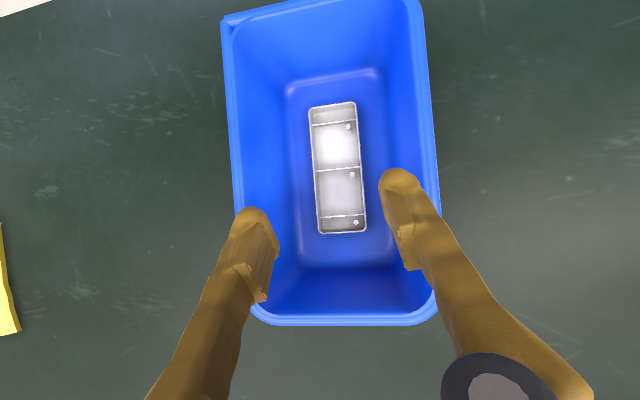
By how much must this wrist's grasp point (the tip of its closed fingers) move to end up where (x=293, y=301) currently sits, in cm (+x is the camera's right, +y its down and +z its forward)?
(-2.1, 6.3, 5.7)

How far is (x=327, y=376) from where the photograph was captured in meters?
0.25

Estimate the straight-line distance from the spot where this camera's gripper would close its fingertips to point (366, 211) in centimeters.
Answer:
10.9

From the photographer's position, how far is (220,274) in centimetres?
10.3

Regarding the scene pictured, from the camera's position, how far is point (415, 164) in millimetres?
172

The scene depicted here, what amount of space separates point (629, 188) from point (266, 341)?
0.32 m

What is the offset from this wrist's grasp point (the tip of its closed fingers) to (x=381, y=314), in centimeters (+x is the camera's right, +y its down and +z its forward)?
(3.4, 6.1, 3.0)

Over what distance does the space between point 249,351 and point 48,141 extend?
31.9 cm

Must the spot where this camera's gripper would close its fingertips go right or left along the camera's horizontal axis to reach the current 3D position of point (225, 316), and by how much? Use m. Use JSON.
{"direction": "left", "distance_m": 0.033}

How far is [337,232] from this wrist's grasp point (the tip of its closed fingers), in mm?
98

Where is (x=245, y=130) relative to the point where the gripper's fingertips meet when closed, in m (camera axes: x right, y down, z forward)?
(-0.054, -0.055, 0.056)

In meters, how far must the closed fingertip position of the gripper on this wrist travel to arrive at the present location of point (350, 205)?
0.11

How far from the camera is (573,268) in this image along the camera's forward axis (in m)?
0.21

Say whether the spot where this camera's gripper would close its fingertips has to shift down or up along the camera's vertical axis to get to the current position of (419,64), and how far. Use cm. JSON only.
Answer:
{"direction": "up", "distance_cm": 8.7}

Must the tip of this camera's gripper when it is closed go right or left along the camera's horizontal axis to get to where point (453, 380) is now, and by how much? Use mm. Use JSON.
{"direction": "right", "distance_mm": 21}

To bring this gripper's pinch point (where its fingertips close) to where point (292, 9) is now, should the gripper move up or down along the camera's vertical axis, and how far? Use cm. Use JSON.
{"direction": "up", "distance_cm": 12.9}

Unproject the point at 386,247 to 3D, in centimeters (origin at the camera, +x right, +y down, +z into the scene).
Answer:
(5.6, 4.0, 23.5)

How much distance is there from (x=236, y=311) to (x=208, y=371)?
2.4 centimetres

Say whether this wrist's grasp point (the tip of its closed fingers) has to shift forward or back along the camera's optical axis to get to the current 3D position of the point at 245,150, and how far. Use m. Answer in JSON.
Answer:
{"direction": "forward", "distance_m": 0.054}

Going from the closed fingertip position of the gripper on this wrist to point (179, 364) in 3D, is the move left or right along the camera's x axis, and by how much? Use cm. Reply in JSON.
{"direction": "left", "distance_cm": 4.0}
